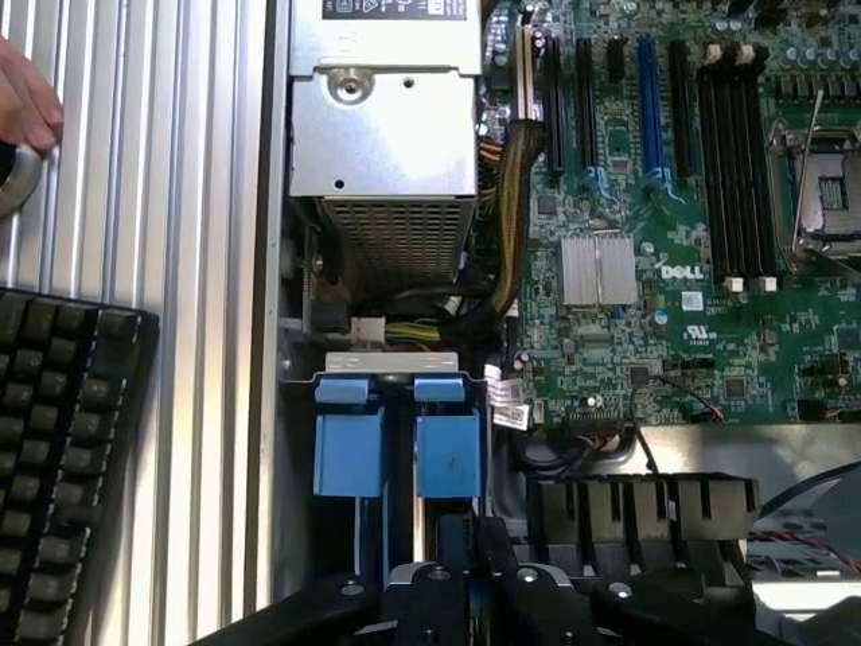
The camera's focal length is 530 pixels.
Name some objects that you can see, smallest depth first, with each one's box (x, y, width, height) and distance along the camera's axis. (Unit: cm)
- silver power supply: [289, 0, 193, 295]; 17.9 cm
- silver heat sink: [323, 199, 151, 93]; 22.9 cm
- black keyboard: [0, 288, 157, 357]; 30.0 cm
- silver heat sink: [560, 234, 78, 73]; 31.4 cm
- green motherboard: [515, 0, 346, 424]; 31.8 cm

